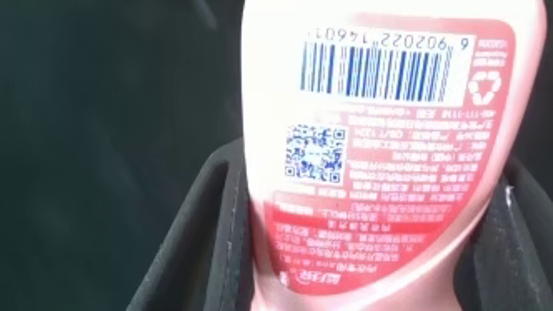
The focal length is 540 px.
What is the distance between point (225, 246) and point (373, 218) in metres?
0.03

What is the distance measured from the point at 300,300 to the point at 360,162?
1.36 inches

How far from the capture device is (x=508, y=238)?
10.1 centimetres

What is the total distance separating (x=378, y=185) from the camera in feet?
0.34

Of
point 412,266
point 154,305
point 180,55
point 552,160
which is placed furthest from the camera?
point 180,55

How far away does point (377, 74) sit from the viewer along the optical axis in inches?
3.76

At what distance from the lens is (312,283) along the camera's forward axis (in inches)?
4.49

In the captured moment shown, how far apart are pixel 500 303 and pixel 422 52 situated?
0.05 metres

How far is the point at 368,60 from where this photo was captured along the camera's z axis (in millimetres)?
95

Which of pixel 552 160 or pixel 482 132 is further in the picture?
pixel 552 160

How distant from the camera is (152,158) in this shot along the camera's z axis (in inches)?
11.16

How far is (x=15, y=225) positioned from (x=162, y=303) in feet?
0.81

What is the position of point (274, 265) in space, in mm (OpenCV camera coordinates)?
(0, 23, 114)

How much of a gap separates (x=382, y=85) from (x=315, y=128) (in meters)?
0.01

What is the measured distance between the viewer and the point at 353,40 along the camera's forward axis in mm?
94

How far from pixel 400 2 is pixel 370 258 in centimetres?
5.1

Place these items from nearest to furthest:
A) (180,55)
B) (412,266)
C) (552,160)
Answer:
(412,266) < (552,160) < (180,55)

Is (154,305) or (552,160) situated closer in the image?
(154,305)

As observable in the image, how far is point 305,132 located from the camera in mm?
102

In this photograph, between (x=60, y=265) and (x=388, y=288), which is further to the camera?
(x=60, y=265)

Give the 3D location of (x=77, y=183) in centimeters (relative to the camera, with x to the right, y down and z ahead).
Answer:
(-10.5, 1.5, 29.5)

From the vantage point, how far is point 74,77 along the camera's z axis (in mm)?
298

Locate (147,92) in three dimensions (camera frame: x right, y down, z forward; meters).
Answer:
(-0.065, -0.032, 0.285)
